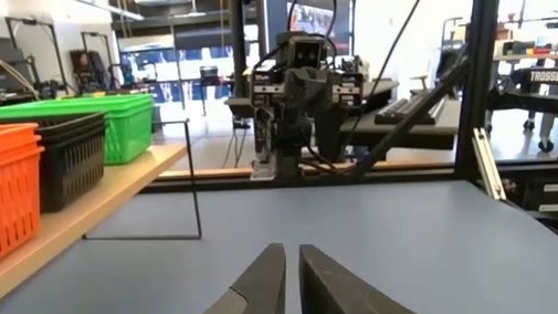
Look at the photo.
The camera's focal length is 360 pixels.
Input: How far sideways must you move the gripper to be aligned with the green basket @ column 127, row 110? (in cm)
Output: 15.6 cm left, approximately.
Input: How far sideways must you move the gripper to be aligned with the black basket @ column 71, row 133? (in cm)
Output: 15.8 cm left, approximately.
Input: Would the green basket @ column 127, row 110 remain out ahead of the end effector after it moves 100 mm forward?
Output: yes
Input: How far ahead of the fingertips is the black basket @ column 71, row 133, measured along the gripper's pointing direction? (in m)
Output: About 0.187 m along the axis.
